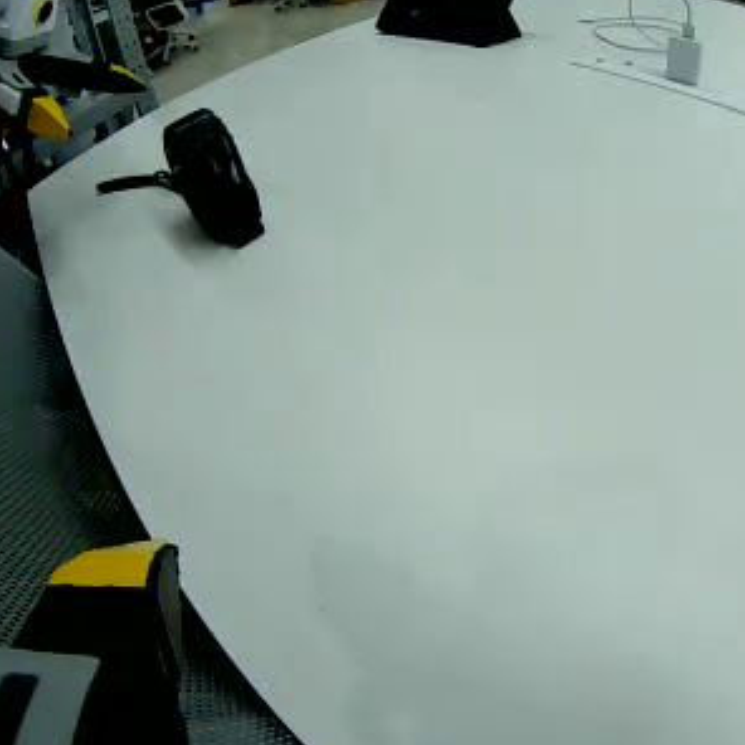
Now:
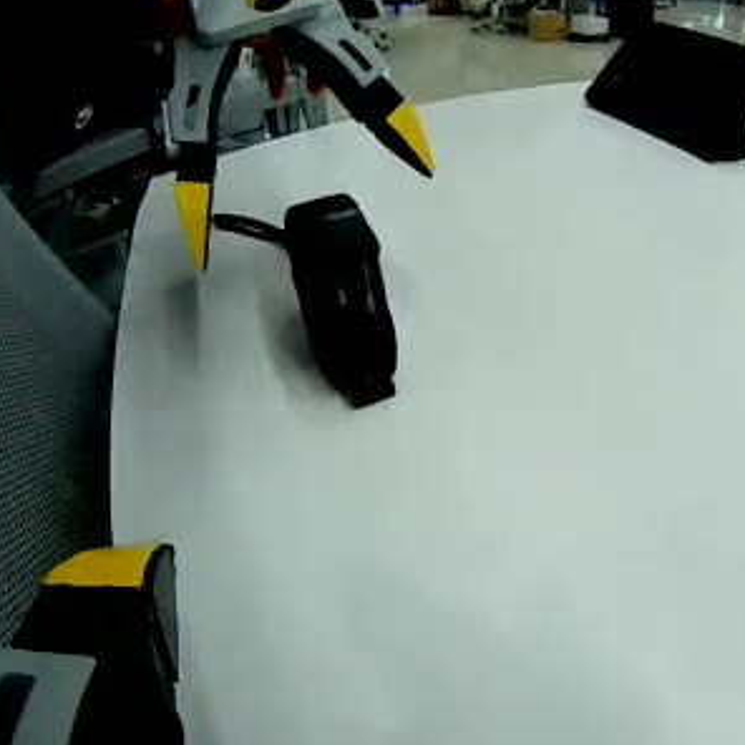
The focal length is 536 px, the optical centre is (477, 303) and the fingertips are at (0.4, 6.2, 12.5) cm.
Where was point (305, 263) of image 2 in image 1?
[183, 165]
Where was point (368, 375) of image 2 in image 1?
[244, 225]
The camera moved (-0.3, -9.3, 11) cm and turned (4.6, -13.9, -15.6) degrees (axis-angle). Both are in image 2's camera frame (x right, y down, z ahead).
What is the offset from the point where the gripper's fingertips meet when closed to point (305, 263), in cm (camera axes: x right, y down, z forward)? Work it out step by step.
In image 1: (183, 165)
Lens distortion: too large to triangulate
Estimated depth: about 25.4 cm
Right of the camera: about -8.5 cm
Down from the camera: about -2.0 cm
Offset = (right, down, depth) - fingertips = (-8.5, -2.0, 25.4) - (0.4, 6.2, 12.5) = (-8.9, -8.2, 12.9) cm
If I closed now, would that point be between the fingertips? no
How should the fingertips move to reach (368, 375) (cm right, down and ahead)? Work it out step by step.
In image 1: (244, 225)
Lens distortion: too large to triangulate
Estimated depth: about 26.9 cm
Right of the camera: about -5.6 cm
Down from the camera: about 3.7 cm
Offset = (right, down, depth) - fingertips = (-5.6, 3.7, 26.9) - (0.4, 6.2, 12.5) = (-6.0, -2.5, 14.4) cm
If I closed now, would that point be between the fingertips? no
